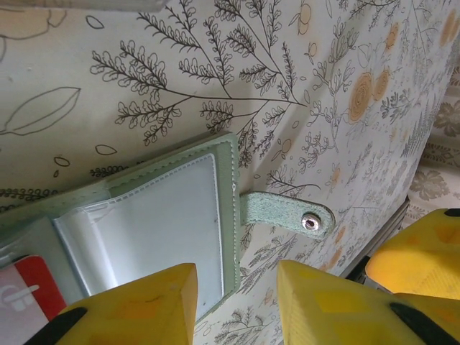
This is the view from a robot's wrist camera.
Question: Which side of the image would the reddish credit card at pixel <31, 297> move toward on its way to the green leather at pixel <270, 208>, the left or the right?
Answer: right

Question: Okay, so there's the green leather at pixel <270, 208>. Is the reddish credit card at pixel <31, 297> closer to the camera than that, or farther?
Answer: closer

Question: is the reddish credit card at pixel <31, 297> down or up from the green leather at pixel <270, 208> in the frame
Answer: down

